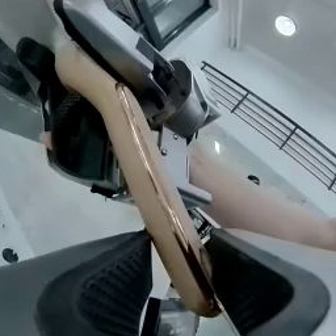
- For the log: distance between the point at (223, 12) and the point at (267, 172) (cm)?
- ~399 centimeters
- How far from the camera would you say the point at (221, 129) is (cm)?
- ~447 centimeters
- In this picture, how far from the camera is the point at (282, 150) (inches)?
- ~158 inches
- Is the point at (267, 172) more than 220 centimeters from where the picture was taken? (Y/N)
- Y
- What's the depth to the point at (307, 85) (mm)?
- ~4070 millimeters
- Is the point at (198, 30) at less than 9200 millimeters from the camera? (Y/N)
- Y
